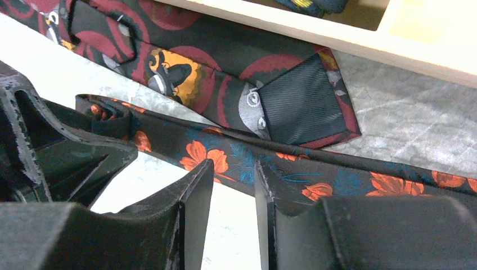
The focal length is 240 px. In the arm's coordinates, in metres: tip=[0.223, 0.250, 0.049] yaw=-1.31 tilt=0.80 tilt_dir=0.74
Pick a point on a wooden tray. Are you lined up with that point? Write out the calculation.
Wooden tray: pixel (413, 27)
Where the gripper would land if lowered straight down: (249, 155)
Gap right in the image ≈ 0.090 m
Gap up in the image ≈ 0.078 m
Image right, in the arm's axes = (cos(yaw), sin(yaw)) = (cos(-1.31), sin(-1.31)) = (0.258, -0.966)
Image up, in the arm's axes = (-sin(yaw), cos(yaw)) = (0.966, 0.258)
Move = gap right × image right + gap up × image up = 0.090 × (0.258, -0.966) + 0.078 × (0.966, 0.258) = (0.099, -0.067) m
Target = tip + move = (0.223, 0.250) + (0.099, -0.067) = (0.322, 0.183) m
Length of the move = √(0.099² + (-0.067)²) = 0.120 m
Lined up (within 0.02 m)? 0.120 ≥ 0.02, so no
